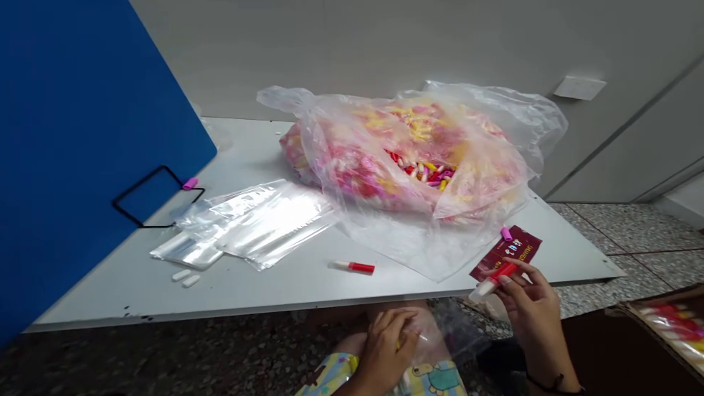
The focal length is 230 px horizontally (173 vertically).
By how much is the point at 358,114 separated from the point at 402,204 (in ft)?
1.285

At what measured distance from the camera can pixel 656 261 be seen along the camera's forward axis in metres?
1.247

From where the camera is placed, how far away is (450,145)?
1.870 feet

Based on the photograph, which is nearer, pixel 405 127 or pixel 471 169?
pixel 471 169

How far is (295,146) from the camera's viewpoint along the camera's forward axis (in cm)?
63.5

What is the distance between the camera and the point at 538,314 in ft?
0.719

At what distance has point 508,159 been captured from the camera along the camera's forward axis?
0.487 m

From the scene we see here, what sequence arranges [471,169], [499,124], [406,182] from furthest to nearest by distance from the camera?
1. [499,124]
2. [471,169]
3. [406,182]

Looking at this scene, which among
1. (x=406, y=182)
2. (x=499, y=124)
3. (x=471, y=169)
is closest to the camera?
(x=406, y=182)

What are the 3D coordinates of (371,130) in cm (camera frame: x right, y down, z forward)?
(5.4, -24.2, 61.0)

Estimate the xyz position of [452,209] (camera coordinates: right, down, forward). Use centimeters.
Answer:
(21.7, 3.3, 46.0)

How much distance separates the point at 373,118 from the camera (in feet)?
2.192

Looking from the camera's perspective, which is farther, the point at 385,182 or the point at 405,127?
the point at 405,127

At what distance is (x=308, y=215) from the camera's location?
51.9 cm

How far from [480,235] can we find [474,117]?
495 mm

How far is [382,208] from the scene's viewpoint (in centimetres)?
52.2

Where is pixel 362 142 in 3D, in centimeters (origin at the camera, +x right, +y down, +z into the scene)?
(2.9, -18.1, 56.0)

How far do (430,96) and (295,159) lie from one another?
0.570m

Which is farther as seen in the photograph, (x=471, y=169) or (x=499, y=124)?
(x=499, y=124)

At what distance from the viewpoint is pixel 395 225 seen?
49.1 centimetres

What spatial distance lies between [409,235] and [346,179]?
8.33 inches

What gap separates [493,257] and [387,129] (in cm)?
50.2

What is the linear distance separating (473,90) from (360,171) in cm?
58.2
